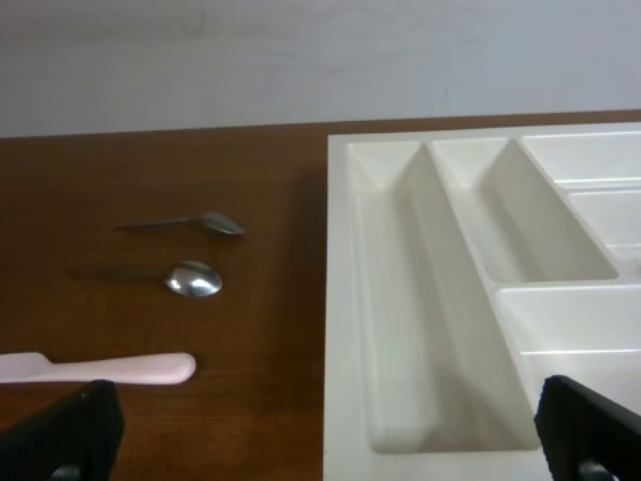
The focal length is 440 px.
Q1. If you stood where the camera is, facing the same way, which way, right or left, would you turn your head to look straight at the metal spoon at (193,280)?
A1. Left

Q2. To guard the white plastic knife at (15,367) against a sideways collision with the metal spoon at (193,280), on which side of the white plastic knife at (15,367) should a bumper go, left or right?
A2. Right

